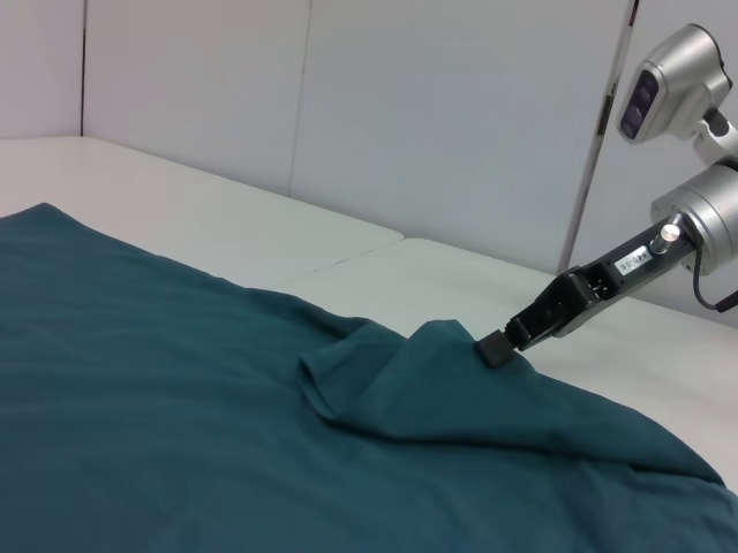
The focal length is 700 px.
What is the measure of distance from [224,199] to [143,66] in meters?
0.28

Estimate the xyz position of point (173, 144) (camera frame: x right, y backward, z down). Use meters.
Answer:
(-0.276, -1.037, -0.201)

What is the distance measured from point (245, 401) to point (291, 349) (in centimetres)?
8.4

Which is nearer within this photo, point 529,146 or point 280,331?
point 280,331

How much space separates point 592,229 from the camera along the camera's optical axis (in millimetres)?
783

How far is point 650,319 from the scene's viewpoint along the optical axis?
709 mm

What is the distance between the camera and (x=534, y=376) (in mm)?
481

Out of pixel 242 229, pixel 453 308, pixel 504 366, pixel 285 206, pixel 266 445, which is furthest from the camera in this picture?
pixel 285 206

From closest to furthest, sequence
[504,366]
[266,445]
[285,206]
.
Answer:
[266,445] → [504,366] → [285,206]

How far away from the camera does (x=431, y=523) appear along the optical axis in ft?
1.14

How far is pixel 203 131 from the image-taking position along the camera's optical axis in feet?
3.30

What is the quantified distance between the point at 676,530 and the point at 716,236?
188 millimetres

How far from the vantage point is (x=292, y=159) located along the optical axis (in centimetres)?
95.0

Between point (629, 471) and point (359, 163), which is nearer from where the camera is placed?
point (629, 471)

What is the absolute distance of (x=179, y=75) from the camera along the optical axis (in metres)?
1.00

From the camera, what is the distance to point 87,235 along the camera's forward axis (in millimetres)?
660

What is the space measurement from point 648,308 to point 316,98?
1.559 ft

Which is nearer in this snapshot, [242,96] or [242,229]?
[242,229]

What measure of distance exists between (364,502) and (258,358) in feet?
0.52

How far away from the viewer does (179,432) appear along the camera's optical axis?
0.38m

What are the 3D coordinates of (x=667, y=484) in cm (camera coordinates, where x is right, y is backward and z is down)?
(17.2, -39.8, 11.4)

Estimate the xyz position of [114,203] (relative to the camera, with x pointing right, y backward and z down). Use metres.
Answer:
(-0.277, -0.795, -0.088)

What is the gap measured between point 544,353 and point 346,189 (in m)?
0.42
